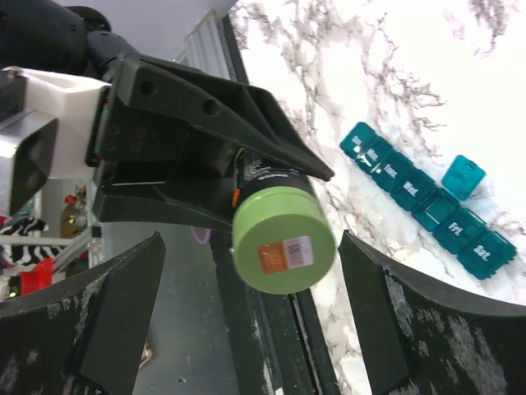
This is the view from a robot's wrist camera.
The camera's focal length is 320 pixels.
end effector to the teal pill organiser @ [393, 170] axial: 15.8 cm.
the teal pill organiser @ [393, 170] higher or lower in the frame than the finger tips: Higher.
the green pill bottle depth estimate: 14.8 cm.
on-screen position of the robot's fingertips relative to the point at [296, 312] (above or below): Above.
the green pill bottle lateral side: Right.
